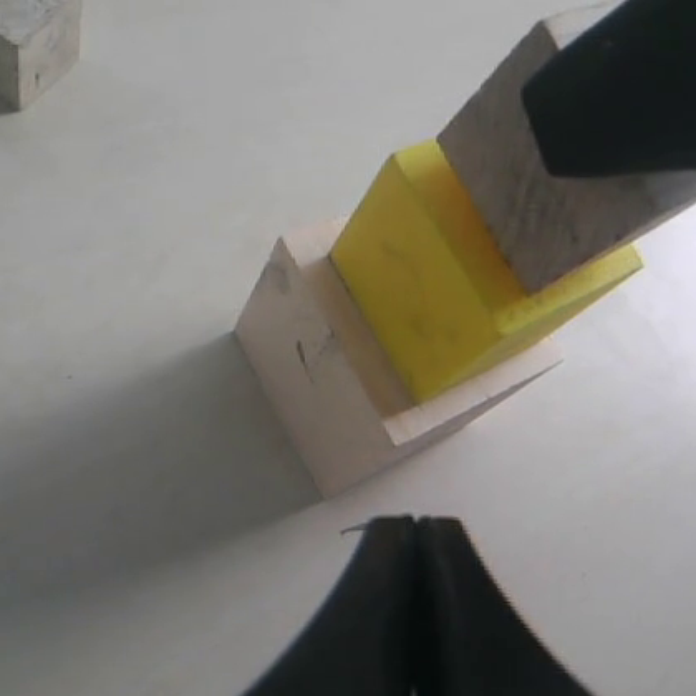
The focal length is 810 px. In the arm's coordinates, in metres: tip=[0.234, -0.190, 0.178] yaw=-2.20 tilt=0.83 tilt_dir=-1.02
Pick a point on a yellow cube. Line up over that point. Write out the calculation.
Yellow cube: at (444, 305)
Where the gripper would land: (201, 648)
Gap right in the picture: about 0.039 m
Gap up in the picture: about 0.087 m
Picture right, in the arm's axes = (cos(yaw), sin(yaw)) = (cos(-2.20), sin(-2.20)) = (-0.589, -0.808)
Picture up, in the arm's axes = (-sin(yaw), cos(yaw)) = (0.808, -0.589)
Move = gap right * picture right + gap up * picture up = 0.039 * (-0.589, -0.808) + 0.087 * (0.808, -0.589) = (0.047, -0.083) m
Goal = tip + move = (0.234, -0.190) + (0.047, -0.083) = (0.281, -0.273) m
Distance to move = sqrt(0.047^2 + (-0.083)^2) = 0.095 m
Already lined up (within 0.02 m)? 0.095 >= 0.02, so no
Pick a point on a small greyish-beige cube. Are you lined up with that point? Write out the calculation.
Small greyish-beige cube: at (14, 45)
Where the gripper would land: (201, 648)
Gap right in the picture: about -0.094 m
Gap up in the picture: about 0.207 m
Picture right, in the arm's axes = (cos(yaw), sin(yaw)) = (cos(-2.20), sin(-2.20)) = (-0.589, -0.808)
Picture up, in the arm's axes = (-sin(yaw), cos(yaw)) = (0.808, -0.589)
Move = gap right * picture right + gap up * picture up = -0.094 * (-0.589, -0.808) + 0.207 * (0.808, -0.589) = (0.223, -0.046) m
Goal = tip + move = (0.234, -0.190) + (0.223, -0.046) = (0.457, -0.236) m
Distance to move = sqrt(0.223^2 + (-0.046)^2) = 0.228 m
Lined up (within 0.02 m)? 0.228 >= 0.02, so no
